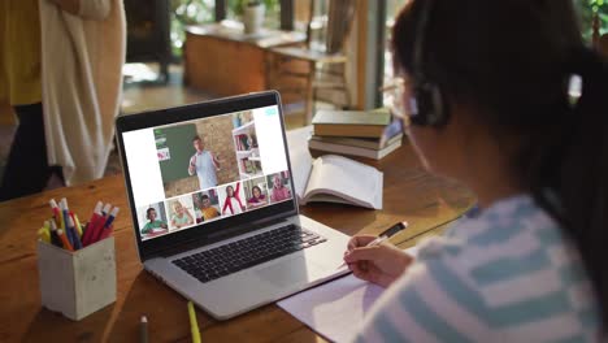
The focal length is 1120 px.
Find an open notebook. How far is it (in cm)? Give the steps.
Location: (333, 177)
Edges: (291, 157), (381, 199)
Size in the image = √((381 - 291)² + (199 - 157)²) = 99 px
Actual size ≈ 17.2 cm
Distance = focal length × actual size / size in the image = 1120 × 17.2 / 99 = 194.6 cm
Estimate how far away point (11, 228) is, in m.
1.782
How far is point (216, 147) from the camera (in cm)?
171.0
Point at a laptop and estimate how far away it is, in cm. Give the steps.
Location: (222, 205)
Edges: (155, 112), (287, 294)
Size in the image = √((287 - 155)² + (294 - 112)²) = 225 px
Actual size ≈ 33.8 cm
Distance = focal length × actual size / size in the image = 1120 × 33.8 / 225 = 168.2 cm
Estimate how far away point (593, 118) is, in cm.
116.6
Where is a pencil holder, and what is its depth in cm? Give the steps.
Location: (77, 278)
Edges: (40, 285), (114, 270)
Size in the image = √((114 - 40)² + (285 - 270)²) = 76 px
Actual size ≈ 10.2 cm
Distance = focal length × actual size / size in the image = 1120 × 10.2 / 76 = 150.3 cm
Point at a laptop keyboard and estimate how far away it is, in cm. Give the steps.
Location: (247, 252)
Edges: (181, 268), (326, 239)
Size in the image = √((326 - 181)² + (268 - 239)²) = 148 px
Actual size ≈ 22.2 cm
Distance = focal length × actual size / size in the image = 1120 × 22.2 / 148 = 168.0 cm
